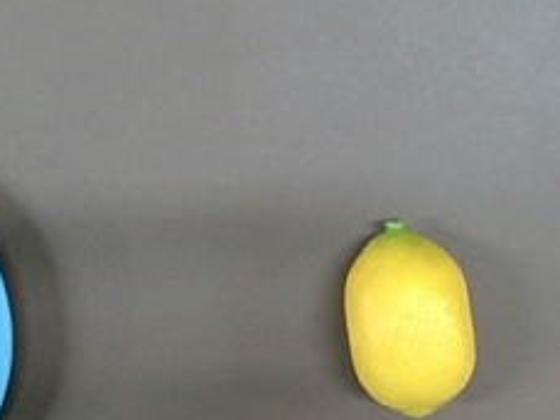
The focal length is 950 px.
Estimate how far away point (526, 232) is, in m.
0.477
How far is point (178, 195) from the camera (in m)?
0.476
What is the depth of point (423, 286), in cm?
43.0
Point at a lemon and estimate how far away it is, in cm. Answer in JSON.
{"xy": [406, 291], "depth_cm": 43.0}
